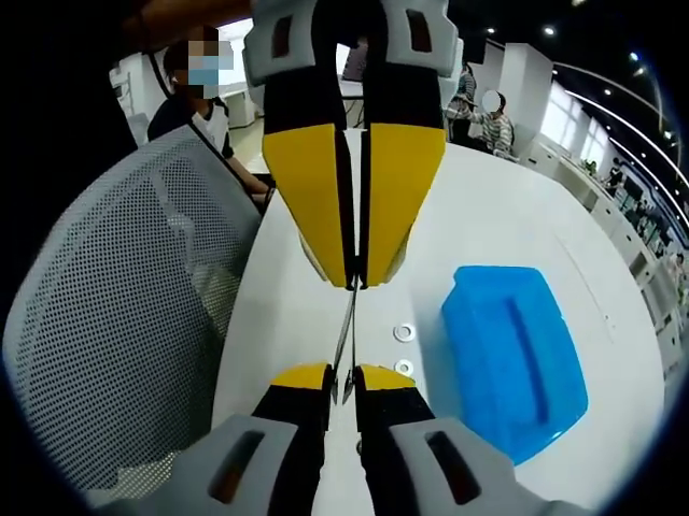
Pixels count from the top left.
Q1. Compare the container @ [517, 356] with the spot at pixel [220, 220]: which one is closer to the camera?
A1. The container @ [517, 356]

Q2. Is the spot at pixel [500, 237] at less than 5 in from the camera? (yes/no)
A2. No

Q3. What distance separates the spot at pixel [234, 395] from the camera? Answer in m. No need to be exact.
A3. Approximately 0.14 m

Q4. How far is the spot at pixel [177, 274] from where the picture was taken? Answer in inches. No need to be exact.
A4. Approximately 6 in

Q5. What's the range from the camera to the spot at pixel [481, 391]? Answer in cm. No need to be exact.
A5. Approximately 12 cm

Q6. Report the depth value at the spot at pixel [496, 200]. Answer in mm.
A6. Approximately 390 mm

